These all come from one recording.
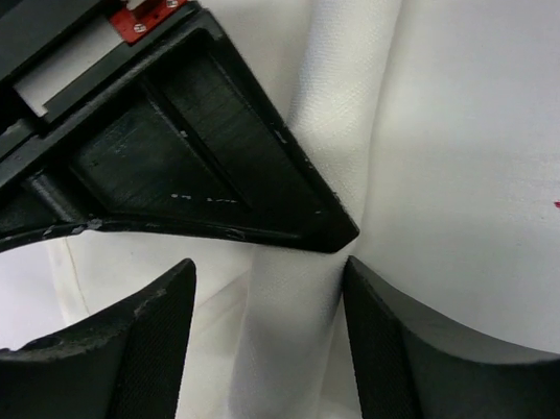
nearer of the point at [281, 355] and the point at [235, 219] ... The point at [235, 219].
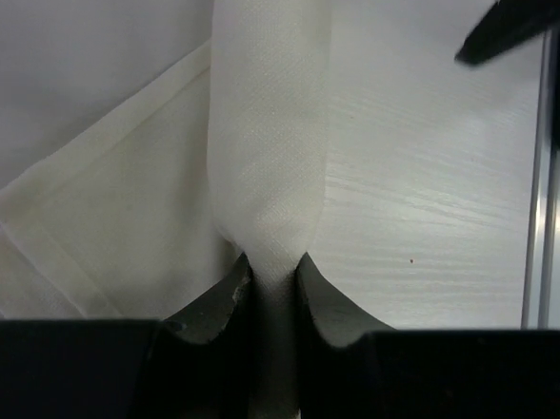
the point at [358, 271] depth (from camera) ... 17.8 cm.
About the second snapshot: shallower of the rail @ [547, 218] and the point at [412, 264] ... The point at [412, 264].
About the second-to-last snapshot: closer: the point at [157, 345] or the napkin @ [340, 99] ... The point at [157, 345].
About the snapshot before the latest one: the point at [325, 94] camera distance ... 14.0 cm.
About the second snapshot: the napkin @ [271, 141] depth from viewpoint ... 12.6 cm.
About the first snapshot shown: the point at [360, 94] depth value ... 14.0 cm.
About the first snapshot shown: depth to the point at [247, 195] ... 12.1 cm.
